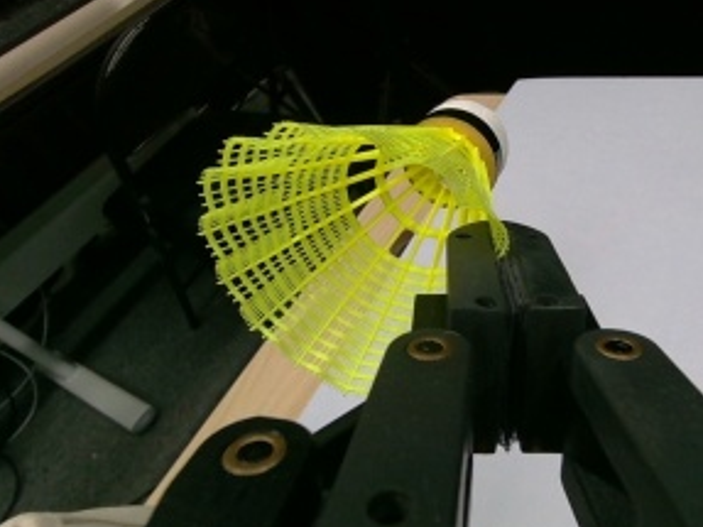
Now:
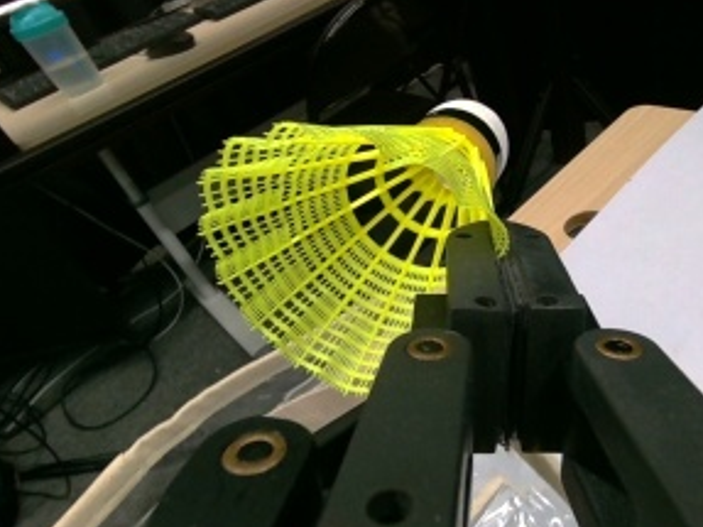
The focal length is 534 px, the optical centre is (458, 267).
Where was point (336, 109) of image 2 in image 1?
[154, 145]
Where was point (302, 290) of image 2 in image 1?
moved
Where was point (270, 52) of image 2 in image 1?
[45, 101]
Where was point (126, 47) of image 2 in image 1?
out of view
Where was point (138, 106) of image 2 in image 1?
out of view
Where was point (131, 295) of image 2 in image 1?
out of view
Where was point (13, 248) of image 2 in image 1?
out of view
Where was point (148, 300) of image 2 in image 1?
out of view
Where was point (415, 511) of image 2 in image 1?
on the gripper
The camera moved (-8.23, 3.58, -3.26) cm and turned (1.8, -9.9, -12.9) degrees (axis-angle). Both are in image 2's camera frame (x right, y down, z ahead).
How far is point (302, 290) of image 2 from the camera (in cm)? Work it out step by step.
In image 1: it moved, so can't triangulate
Depth by eye ≈ 16.1 cm
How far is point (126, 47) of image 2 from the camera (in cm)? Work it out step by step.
In image 1: out of view, so can't triangulate
Depth by eye ≈ 113.1 cm
